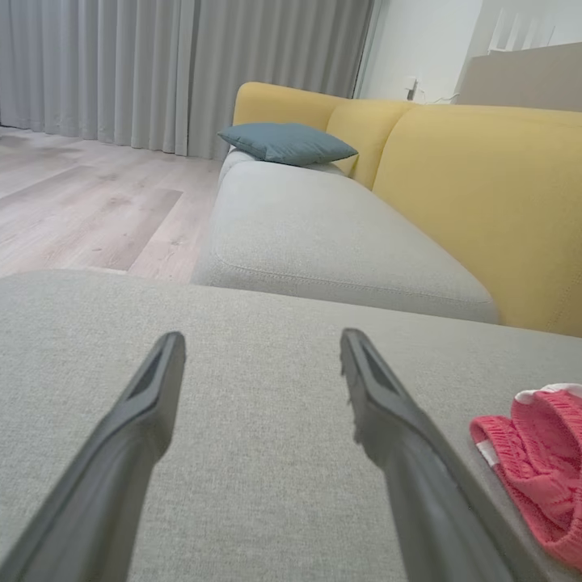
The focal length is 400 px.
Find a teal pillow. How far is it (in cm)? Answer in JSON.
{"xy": [290, 144], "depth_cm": 165.3}
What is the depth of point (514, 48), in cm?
154.8
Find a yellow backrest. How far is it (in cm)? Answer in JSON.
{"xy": [571, 200], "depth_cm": 64.1}
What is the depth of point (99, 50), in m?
3.234
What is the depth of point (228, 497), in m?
0.232
